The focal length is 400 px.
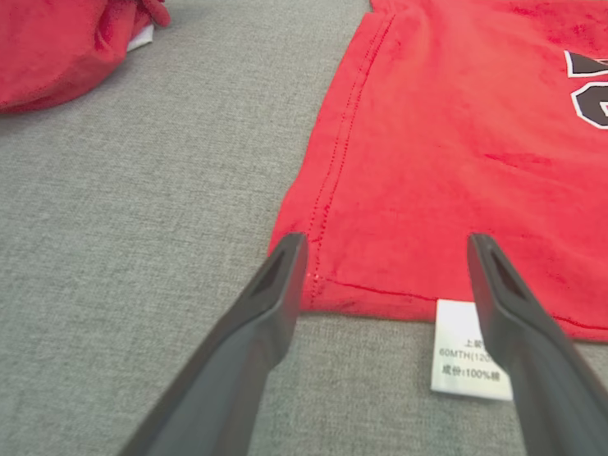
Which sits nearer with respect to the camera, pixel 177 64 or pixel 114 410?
pixel 114 410

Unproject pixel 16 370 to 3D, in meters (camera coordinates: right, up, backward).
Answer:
(-0.085, -0.043, -0.133)

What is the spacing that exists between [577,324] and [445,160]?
0.088 m

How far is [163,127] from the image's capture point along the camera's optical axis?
0.196 meters

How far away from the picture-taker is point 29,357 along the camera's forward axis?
13.5cm

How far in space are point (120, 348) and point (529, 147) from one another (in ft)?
0.609

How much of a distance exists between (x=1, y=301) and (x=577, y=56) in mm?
318

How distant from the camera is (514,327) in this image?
0.075 meters

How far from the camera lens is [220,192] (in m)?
0.171

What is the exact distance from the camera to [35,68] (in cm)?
19.2

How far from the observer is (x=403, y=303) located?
13.5 centimetres

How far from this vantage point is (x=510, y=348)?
0.076 meters

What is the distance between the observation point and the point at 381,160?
0.176 m

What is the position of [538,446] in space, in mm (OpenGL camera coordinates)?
(40, -38, -63)

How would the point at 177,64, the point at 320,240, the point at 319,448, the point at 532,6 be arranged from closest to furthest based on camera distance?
the point at 319,448
the point at 320,240
the point at 177,64
the point at 532,6

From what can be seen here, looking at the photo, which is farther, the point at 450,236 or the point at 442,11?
the point at 442,11

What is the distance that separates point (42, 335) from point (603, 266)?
0.644ft

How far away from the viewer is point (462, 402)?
11.9 centimetres

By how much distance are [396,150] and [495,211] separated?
5.2 centimetres

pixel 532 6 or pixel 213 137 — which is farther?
pixel 532 6

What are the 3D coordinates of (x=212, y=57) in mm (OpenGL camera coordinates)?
(-50, 96, -235)

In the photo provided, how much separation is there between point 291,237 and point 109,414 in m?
0.077

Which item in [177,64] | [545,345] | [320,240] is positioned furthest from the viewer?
[177,64]
